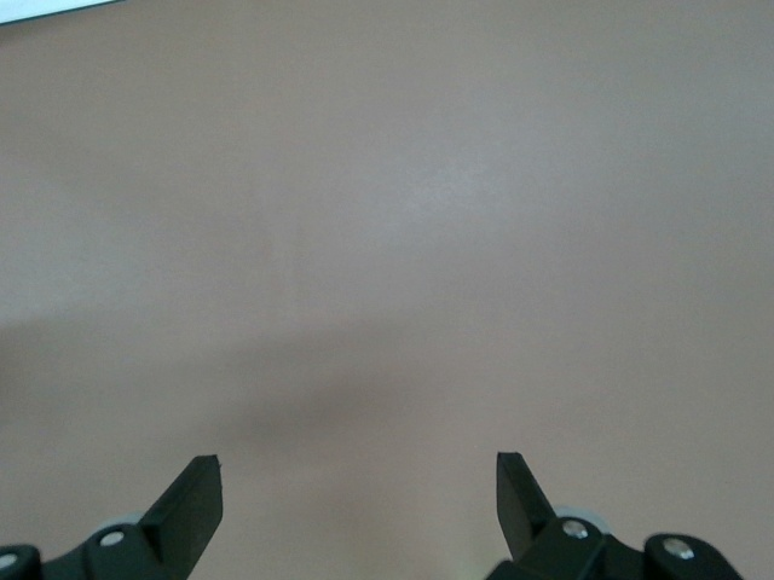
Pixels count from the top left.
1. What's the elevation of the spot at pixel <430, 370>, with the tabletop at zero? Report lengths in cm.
about 0.0 centimeters
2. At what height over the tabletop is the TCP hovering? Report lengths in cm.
about 49.1 centimeters
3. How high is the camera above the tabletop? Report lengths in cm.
about 64.7 centimeters
